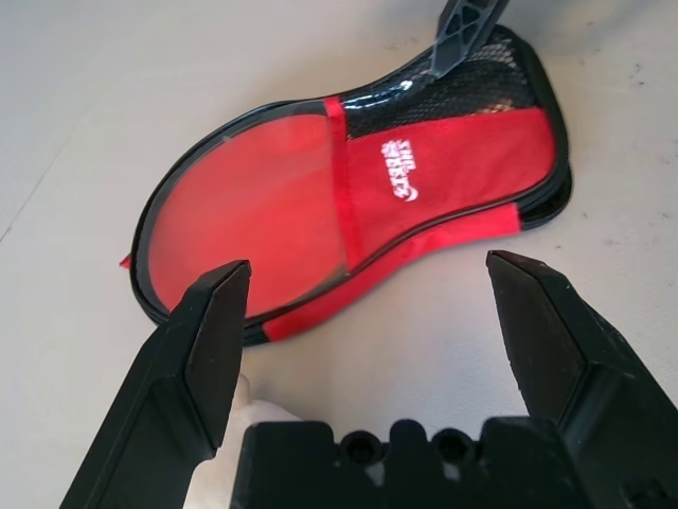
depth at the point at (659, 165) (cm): 22
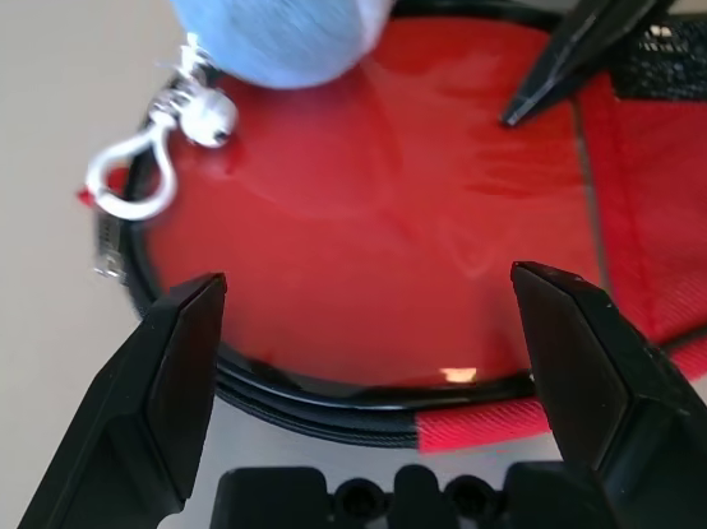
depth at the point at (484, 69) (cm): 19
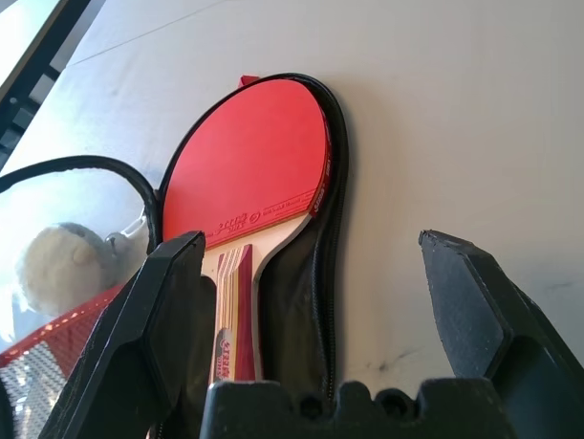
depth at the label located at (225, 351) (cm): 19
